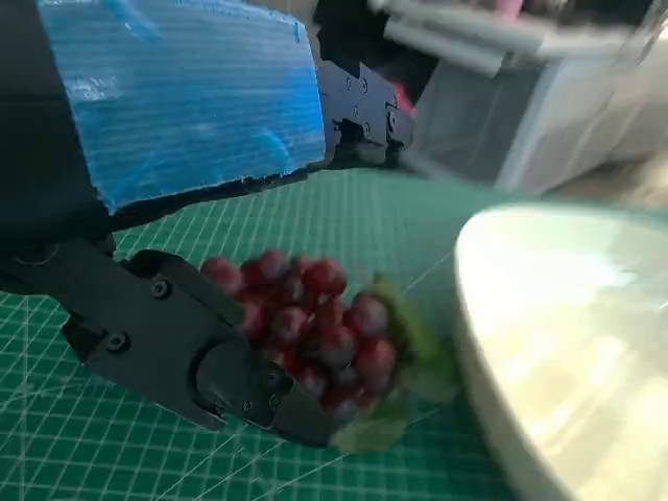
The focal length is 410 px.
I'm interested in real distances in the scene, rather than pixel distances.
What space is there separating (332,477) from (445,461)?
5.5cm

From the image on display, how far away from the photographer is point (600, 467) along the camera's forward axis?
0.651 feet

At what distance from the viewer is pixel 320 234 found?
33.7 cm

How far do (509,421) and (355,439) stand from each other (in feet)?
0.23

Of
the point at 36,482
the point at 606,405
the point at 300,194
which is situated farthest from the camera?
the point at 300,194

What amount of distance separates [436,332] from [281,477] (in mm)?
133

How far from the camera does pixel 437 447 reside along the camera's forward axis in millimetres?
201

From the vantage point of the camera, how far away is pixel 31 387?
19.8cm

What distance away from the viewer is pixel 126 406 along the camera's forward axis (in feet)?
0.65

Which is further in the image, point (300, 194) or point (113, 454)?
point (300, 194)

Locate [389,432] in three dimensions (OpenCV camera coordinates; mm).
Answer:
(28, 90, 203)

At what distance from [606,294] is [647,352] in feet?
0.18

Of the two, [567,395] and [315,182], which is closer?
[567,395]

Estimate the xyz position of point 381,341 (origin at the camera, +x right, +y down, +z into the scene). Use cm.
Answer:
(2.3, 4.2, 19.6)

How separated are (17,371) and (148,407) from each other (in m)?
0.07

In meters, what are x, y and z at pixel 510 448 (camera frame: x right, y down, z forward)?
(0.076, 0.083, 0.173)

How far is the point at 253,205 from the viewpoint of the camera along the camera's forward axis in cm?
35.6

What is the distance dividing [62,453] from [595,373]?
0.942ft

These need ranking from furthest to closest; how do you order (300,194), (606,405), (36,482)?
(300,194)
(606,405)
(36,482)

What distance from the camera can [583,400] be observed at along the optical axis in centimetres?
22.9

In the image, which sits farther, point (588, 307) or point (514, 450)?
point (588, 307)

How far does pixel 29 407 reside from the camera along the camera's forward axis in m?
0.19

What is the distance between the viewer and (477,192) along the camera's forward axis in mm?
442
